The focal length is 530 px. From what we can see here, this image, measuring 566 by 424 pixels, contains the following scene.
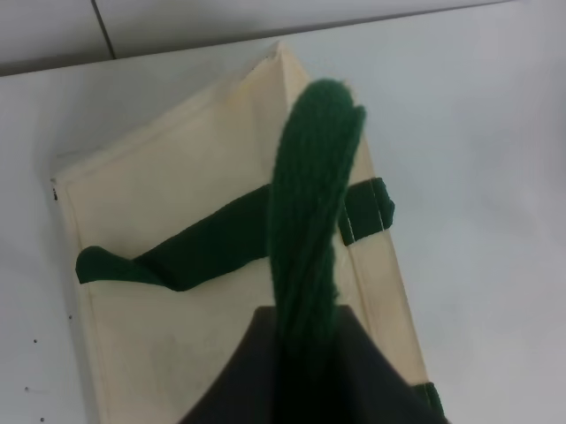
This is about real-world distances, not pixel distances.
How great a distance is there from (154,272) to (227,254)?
58 mm

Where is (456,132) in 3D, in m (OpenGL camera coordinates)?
(0.145, 0.071, -0.463)

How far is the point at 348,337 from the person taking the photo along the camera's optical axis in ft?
0.337

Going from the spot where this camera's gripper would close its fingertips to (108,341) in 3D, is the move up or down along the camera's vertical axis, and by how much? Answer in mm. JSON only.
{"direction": "down", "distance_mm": 63}

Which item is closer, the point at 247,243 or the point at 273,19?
the point at 247,243

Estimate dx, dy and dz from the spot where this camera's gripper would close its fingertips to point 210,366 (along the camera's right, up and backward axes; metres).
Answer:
(-0.061, -0.081, -0.274)

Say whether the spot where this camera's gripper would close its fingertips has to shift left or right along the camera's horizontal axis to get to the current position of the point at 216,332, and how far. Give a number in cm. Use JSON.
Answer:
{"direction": "left", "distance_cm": 5.6}

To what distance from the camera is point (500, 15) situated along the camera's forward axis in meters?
0.487

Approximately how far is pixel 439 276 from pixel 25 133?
1.134 feet

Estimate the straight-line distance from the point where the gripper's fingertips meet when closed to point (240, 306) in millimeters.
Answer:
276

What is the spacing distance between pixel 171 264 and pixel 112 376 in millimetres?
96

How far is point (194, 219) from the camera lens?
1.313ft

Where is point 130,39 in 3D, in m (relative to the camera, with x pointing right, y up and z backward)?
(-0.131, 0.147, -0.450)

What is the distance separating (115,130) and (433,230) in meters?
0.270

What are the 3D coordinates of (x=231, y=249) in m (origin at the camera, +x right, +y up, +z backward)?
(-0.040, -0.024, -0.373)

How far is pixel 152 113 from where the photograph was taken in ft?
1.413

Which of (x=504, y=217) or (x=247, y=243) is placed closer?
(x=247, y=243)

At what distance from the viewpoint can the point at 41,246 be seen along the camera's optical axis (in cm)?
40.5

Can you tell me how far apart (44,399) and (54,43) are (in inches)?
10.84

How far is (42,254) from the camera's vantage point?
1.325ft

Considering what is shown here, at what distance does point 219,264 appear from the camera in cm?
37.9

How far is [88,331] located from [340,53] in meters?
0.301

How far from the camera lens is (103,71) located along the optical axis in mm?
432

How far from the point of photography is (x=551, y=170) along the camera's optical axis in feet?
1.544
